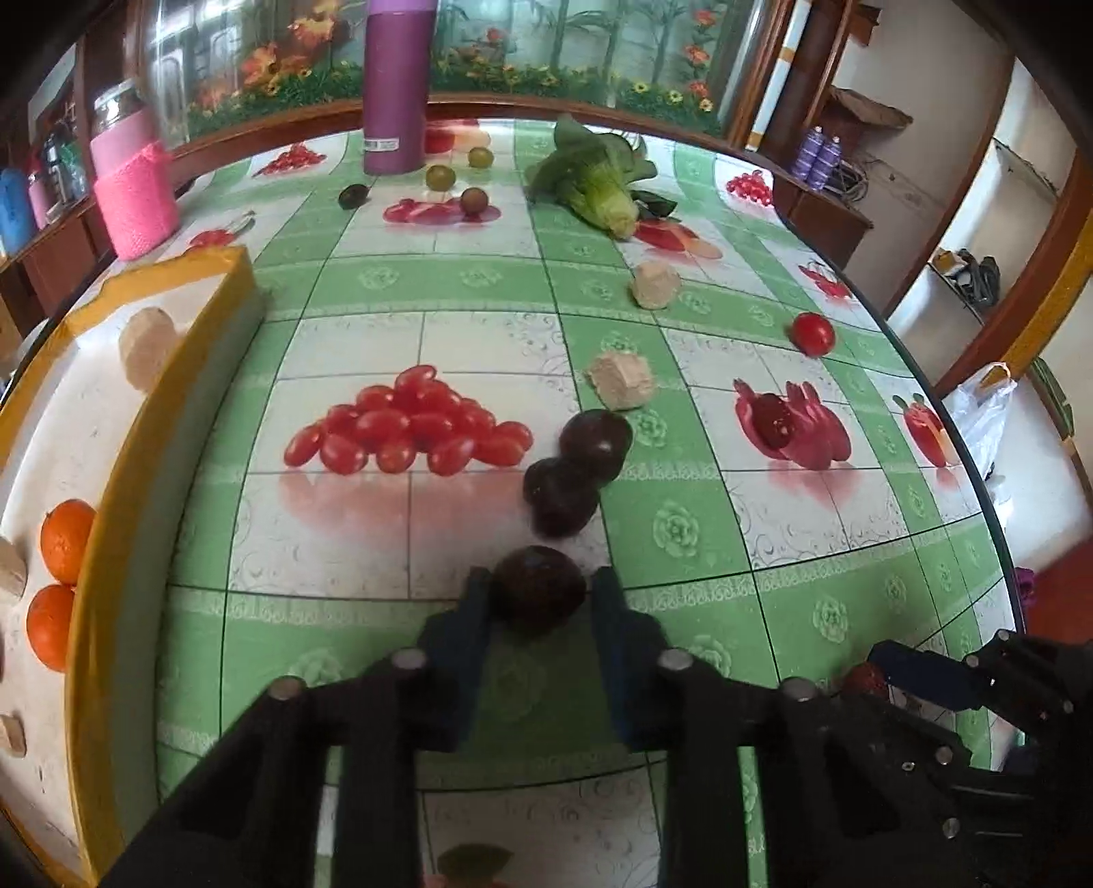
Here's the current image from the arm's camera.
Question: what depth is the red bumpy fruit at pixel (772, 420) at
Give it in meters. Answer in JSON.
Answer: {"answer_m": 0.179}

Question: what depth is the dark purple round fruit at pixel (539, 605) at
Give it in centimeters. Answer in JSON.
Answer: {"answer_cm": 11.0}

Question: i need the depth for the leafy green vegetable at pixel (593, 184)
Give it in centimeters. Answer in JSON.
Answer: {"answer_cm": 25.5}

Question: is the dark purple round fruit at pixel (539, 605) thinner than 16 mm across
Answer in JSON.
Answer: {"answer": false}

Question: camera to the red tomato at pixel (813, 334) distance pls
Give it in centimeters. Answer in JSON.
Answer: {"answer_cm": 22.4}

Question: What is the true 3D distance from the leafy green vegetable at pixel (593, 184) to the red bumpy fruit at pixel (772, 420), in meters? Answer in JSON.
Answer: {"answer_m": 0.213}

